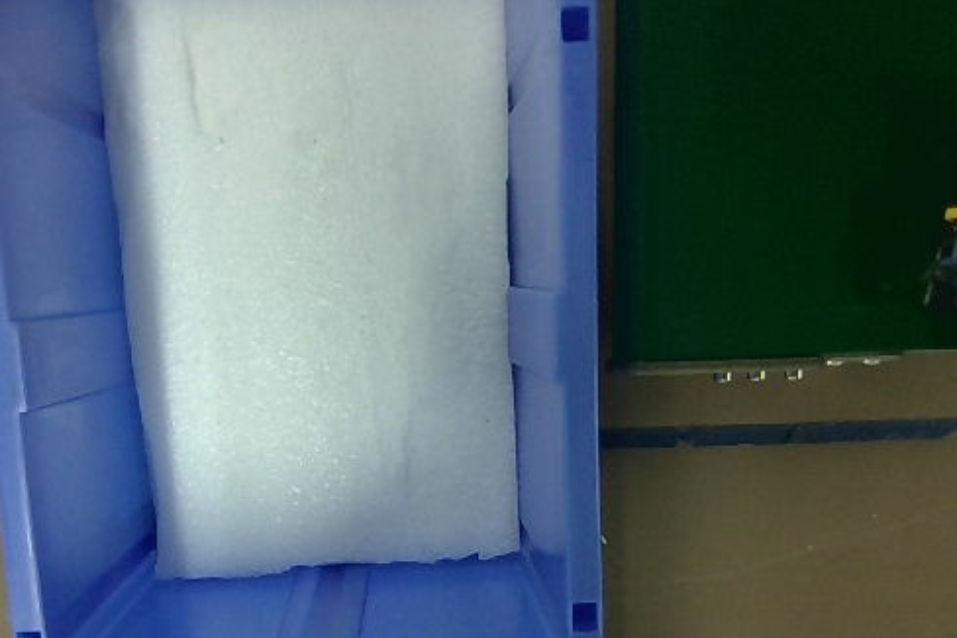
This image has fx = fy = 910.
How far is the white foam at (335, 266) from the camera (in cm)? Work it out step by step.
Real span ≈ 16.5 cm
Edges: (127, 281), (504, 255)
Span in the image = √((504 - 127)² + (281 - 255)²) = 378 px
Depth = focal length × real span / span in the image = 910 × 16.5 / 378 = 39.7 cm
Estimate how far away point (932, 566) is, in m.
0.453
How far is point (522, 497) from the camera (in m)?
0.405
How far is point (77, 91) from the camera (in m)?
0.373
